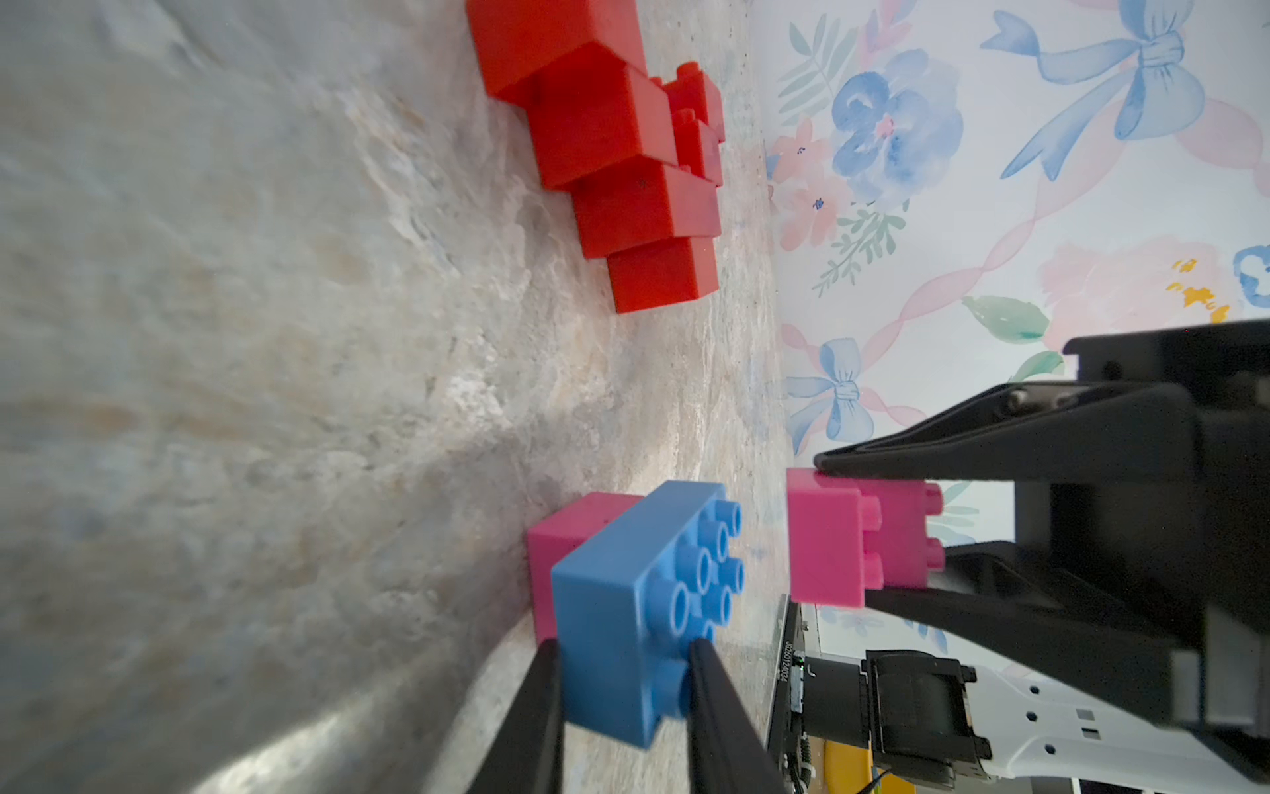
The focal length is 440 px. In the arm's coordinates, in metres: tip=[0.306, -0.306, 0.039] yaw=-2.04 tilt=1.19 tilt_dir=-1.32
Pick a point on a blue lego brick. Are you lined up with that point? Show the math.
Blue lego brick: at (645, 588)
Spot straight below the gripper: (533, 638)
Gap right in the picture ≈ -0.013 m (measured in the arm's xy plane; from this camera angle, the point appears right of the landing spot)
Gap up in the picture ≈ 0.017 m
Picture right, in the arm's axes = (cos(yaw), sin(yaw)) = (cos(-2.04), sin(-2.04)) = (-0.452, -0.892)
Picture up, in the arm's axes = (-sin(yaw), cos(yaw)) = (0.892, -0.452)
Move = gap right · picture right + gap up · picture up = -0.013 · (-0.452, -0.892) + 0.017 · (0.892, -0.452) = (0.021, 0.004) m
Goal = tip + move = (0.306, -0.306) + (0.021, 0.004) = (0.327, -0.302) m
Length of the move = √(0.021² + 0.004²) = 0.021 m
Lined up (within 0.02 m)? 0.021 ≥ 0.02, so no
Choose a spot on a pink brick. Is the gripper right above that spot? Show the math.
Pink brick: at (566, 530)
Spot straight below the gripper: (533, 638)
Gap right in the picture ≈ 0.003 m
Gap up in the picture ≈ 0.024 m
Picture right, in the arm's axes = (cos(yaw), sin(yaw)) = (cos(-2.04), sin(-2.04)) = (-0.452, -0.892)
Picture up, in the arm's axes = (-sin(yaw), cos(yaw)) = (0.892, -0.452)
Move = gap right · picture right + gap up · picture up = 0.003 · (-0.452, -0.892) + 0.024 · (0.892, -0.452) = (0.020, -0.014) m
Goal = tip + move = (0.306, -0.306) + (0.020, -0.014) = (0.326, -0.320) m
Length of the move = √(0.020² + (-0.014)²) = 0.024 m
Lined up (within 0.02 m)? 0.024 ≥ 0.02, so no
